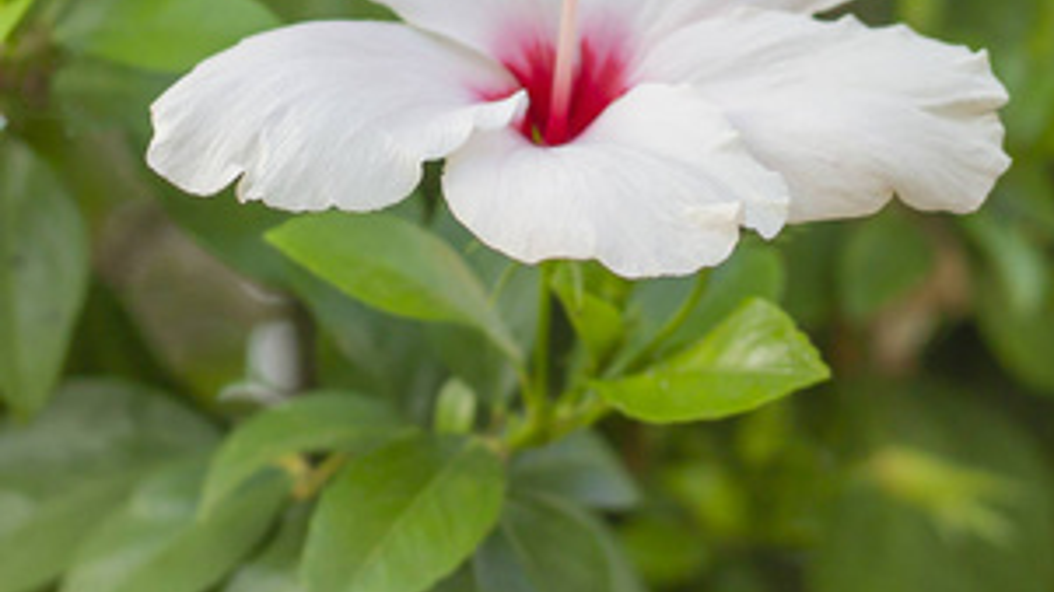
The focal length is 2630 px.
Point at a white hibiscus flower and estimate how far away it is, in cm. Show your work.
Location: (646, 26)
Opposite edges: (197, 68), (996, 82)
Apparent size = √((996 − 197)² + (82 − 68)²) = 799 px
Physical size ≈ 10.1 cm
Distance from the camera = focal length × physical size ÷ apparent size = 2630 × 10.1 ÷ 799 = 33.2 cm
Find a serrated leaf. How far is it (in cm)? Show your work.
Location: (393, 271)
Opposite edges: (274, 229), (519, 352)
Apparent size = √((519 − 274)² + (352 − 229)²) = 274 px
Physical size ≈ 3.7 cm
Distance from the camera = focal length × physical size ÷ apparent size = 2630 × 3.7 ÷ 274 = 35.5 cm
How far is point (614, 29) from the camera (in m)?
0.347
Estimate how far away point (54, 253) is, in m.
0.404
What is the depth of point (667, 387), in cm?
34.0
